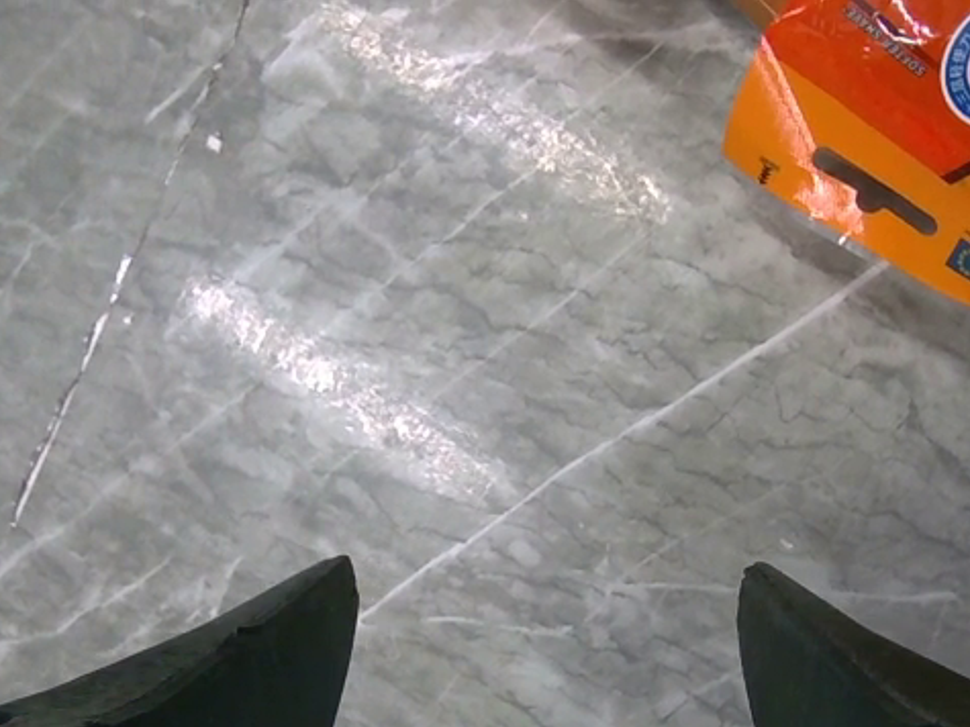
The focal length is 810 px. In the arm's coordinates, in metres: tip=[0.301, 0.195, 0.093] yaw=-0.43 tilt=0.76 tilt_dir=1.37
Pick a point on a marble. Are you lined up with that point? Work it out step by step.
Marble: at (411, 286)
Where the gripper would land, going straight down: (613, 506)
Error right in the picture ≈ -0.058 m
Error up in the picture ≈ 0.061 m
Picture right, in the arm's axes = (cos(yaw), sin(yaw)) = (cos(-0.43), sin(-0.43)) = (0.909, -0.417)
Picture up, in the arm's axes = (-sin(yaw), cos(yaw)) = (0.417, 0.909)
Move = error right × picture right + error up × picture up = -0.058 × (0.909, -0.417) + 0.061 × (0.417, 0.909) = (-0.027, 0.080) m
New position = tip + move = (0.301, 0.195) + (-0.027, 0.080) = (0.274, 0.275) m
Length of the move = √((-0.027)² + 0.080²) = 0.084 m
Lined up (within 0.02 m)? 0.084 ≥ 0.02, so no
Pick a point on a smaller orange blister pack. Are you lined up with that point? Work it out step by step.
Smaller orange blister pack: at (936, 127)
Where the gripper would land, going straight down: (613, 506)
Error right in the picture ≈ 0.073 m
Error up in the picture ≈ 0.087 m
Picture right, in the arm's axes = (cos(yaw), sin(yaw)) = (cos(-0.43), sin(-0.43)) = (0.909, -0.417)
Picture up, in the arm's axes = (-sin(yaw), cos(yaw)) = (0.417, 0.909)
Move = error right × picture right + error up × picture up = 0.073 × (0.909, -0.417) + 0.087 × (0.417, 0.909) = (0.103, 0.049) m
New position = tip + move = (0.301, 0.195) + (0.103, 0.049) = (0.404, 0.244) m
Length of the move = √(0.103² + 0.049²) = 0.114 m
Lined up (within 0.02 m)? 0.114 ≥ 0.02, so no
